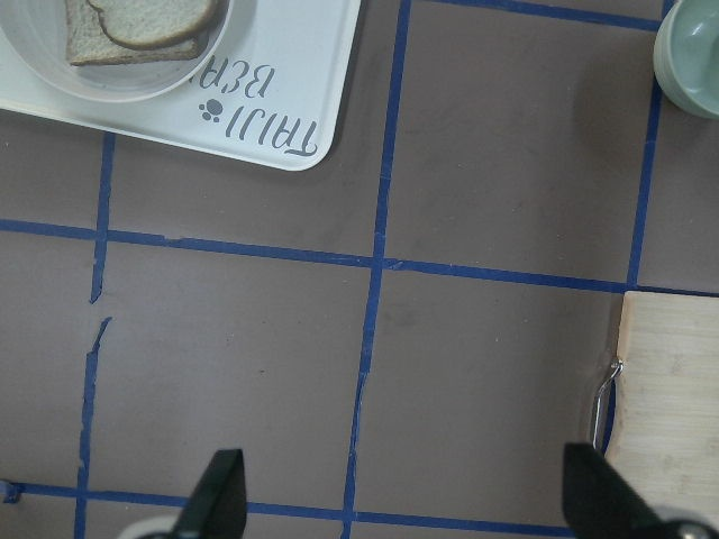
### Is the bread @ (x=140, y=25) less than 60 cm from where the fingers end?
yep

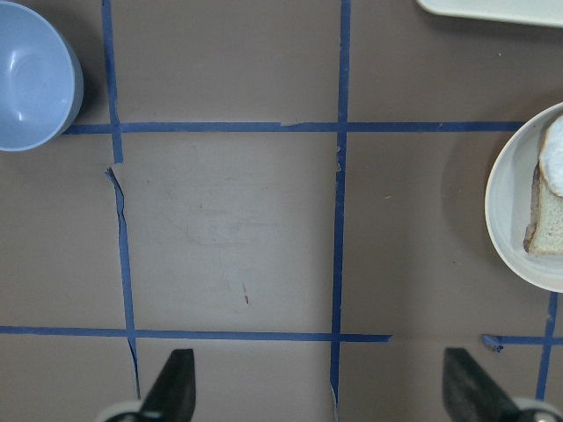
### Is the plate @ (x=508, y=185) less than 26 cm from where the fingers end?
nope

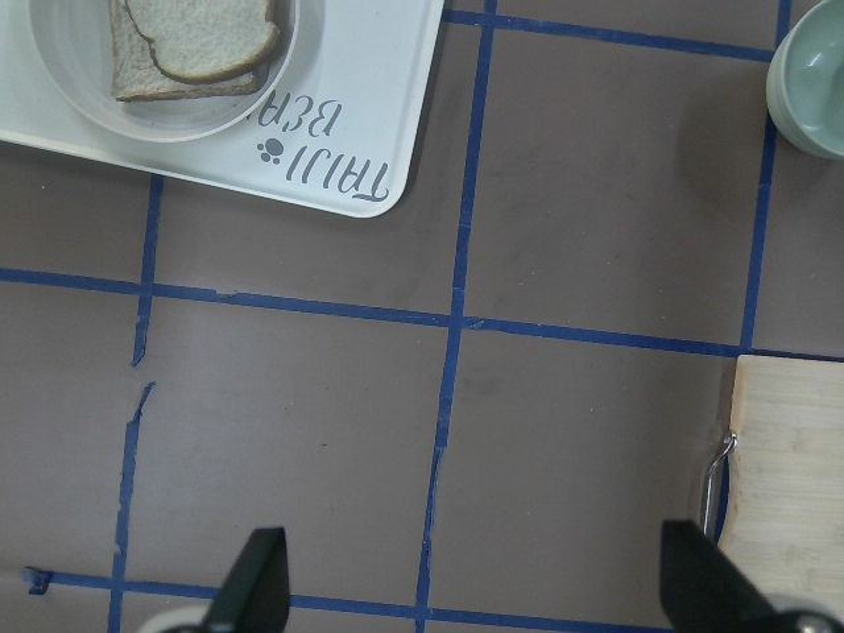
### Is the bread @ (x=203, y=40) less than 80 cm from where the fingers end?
yep

